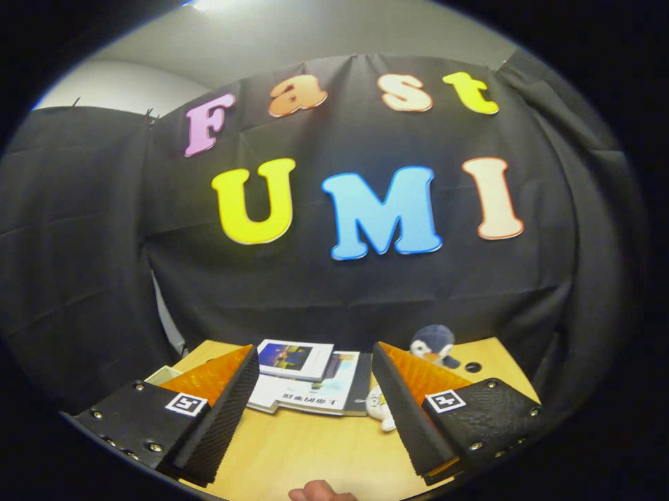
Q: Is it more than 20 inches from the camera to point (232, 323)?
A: Yes.
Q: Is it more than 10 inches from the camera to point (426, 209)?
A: Yes.
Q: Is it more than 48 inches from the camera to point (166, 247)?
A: No.
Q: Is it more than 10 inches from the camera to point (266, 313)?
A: Yes.
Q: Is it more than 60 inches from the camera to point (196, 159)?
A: No.
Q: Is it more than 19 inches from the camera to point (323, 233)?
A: Yes.
